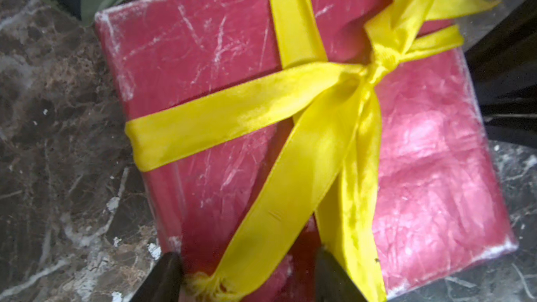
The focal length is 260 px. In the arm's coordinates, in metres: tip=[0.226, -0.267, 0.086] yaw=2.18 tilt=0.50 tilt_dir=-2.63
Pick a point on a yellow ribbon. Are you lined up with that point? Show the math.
Yellow ribbon: pixel (323, 176)
Going straight down, the gripper lands at: (246, 267)
Offset right in the image ≈ 0.025 m
Offset up in the image ≈ 0.032 m
Image right, in the arm's axes = (cos(yaw), sin(yaw)) = (cos(2.18), sin(2.18)) = (-0.572, 0.820)
Image up, in the arm's axes = (-sin(yaw), cos(yaw)) = (-0.820, -0.572)
Move = offset right × image right + offset up × image up = 0.025 × (-0.572, 0.820) + 0.032 × (-0.820, -0.572) = (-0.041, 0.002) m
Target = tip + move = (0.226, -0.267) + (-0.041, 0.002) = (0.185, -0.265) m
Length of the move = √((-0.041)² + 0.002²) = 0.041 m
Lined up (within 0.02 m)? 0.041 ≥ 0.02, so no
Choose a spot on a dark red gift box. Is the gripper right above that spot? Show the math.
Dark red gift box: pixel (189, 41)
Going straight down, the gripper lands at: (246, 267)
Offset right in the image ≈ -0.020 m
Offset up in the image ≈ 0.078 m
Image right, in the arm's axes = (cos(yaw), sin(yaw)) = (cos(2.18), sin(2.18)) = (-0.572, 0.820)
Image up, in the arm's axes = (-sin(yaw), cos(yaw)) = (-0.820, -0.572)
Move = offset right × image right + offset up × image up = -0.020 × (-0.572, 0.820) + 0.078 × (-0.820, -0.572) = (-0.053, -0.061) m
Target = tip + move = (0.226, -0.267) + (-0.053, -0.061) = (0.173, -0.328) m
Length of the move = √((-0.053)² + (-0.061)²) = 0.081 m
Lined up (within 0.02 m)? 0.081 ≥ 0.02, so no
